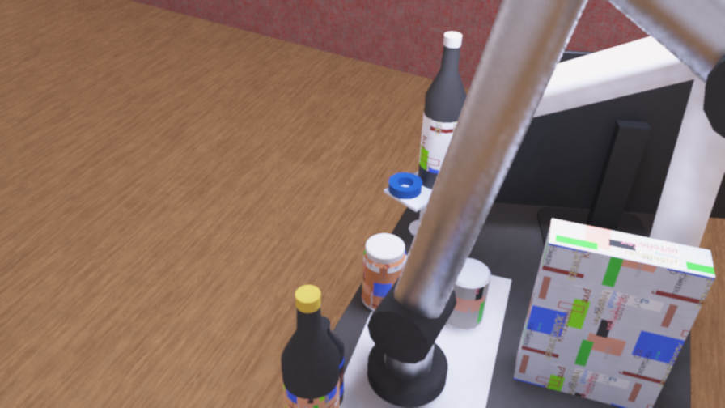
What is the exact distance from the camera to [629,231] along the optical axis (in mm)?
1339

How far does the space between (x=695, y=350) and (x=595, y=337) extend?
151.0cm

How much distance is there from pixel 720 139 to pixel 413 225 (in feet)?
2.121

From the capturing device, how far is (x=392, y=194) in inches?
48.24

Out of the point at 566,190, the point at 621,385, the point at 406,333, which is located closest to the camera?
the point at 406,333

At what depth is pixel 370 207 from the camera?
2.783 meters

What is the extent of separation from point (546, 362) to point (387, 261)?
298mm

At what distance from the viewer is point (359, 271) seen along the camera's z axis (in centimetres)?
245.4

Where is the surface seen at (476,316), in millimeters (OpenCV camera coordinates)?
(197, 193, 1097)

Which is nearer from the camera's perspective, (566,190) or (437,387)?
(437,387)

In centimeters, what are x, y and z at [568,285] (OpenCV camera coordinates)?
(28.9, 11.4, 89.4)

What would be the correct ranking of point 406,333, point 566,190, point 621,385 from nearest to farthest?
1. point 406,333
2. point 621,385
3. point 566,190

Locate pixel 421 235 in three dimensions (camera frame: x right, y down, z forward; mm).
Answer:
(77, 41, 822)

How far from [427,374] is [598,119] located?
0.562 metres

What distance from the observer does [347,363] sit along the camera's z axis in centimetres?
105.5

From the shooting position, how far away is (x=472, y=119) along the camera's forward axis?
69.1 centimetres

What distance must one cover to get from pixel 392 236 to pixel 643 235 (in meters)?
0.575

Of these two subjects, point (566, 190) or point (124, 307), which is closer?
point (566, 190)

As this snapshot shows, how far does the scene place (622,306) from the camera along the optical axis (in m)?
0.886

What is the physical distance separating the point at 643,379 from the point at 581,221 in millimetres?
470

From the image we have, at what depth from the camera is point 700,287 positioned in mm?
831

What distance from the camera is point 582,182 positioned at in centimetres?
125.2
